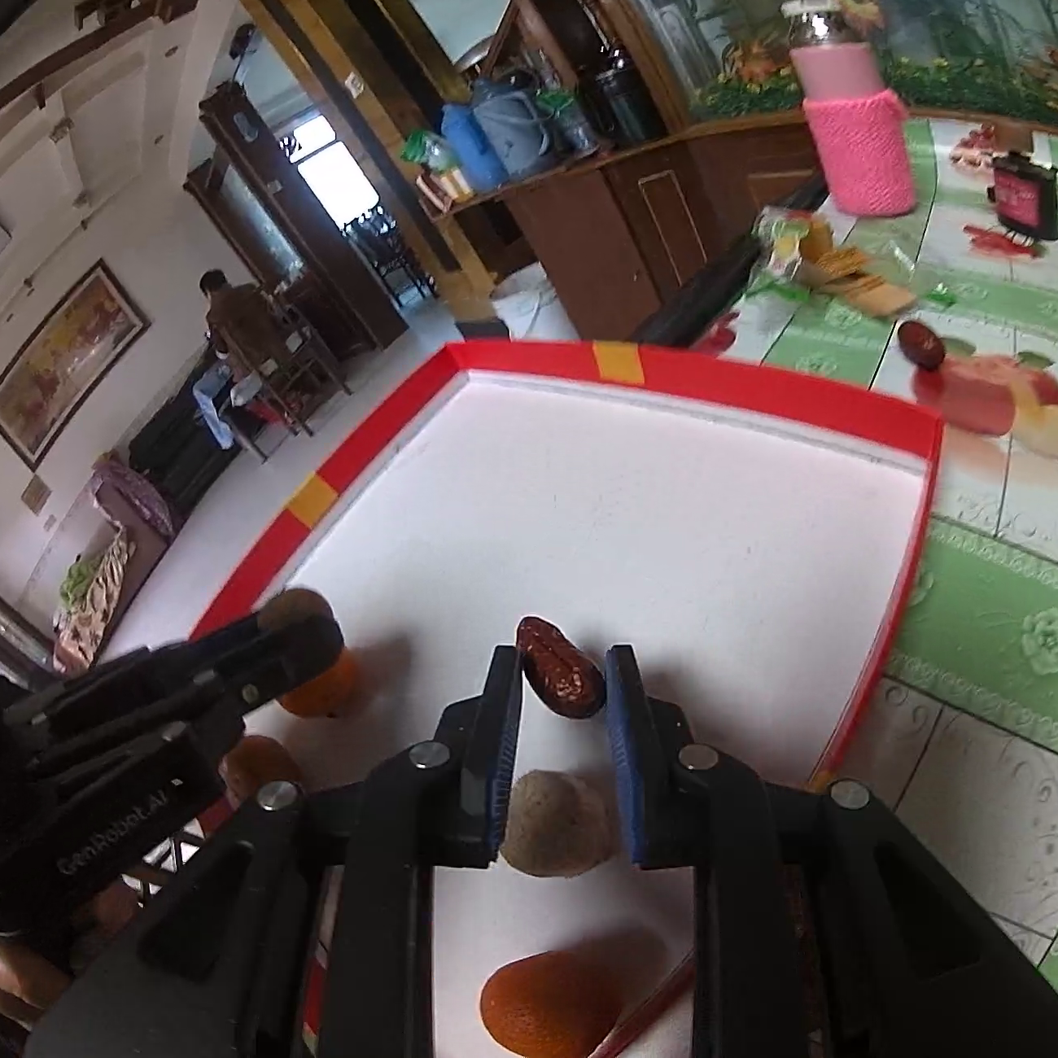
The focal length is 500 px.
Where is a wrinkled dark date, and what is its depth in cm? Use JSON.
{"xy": [566, 681], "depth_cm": 12.1}
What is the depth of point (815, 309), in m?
0.228
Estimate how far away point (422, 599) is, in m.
0.194
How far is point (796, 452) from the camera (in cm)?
16.4
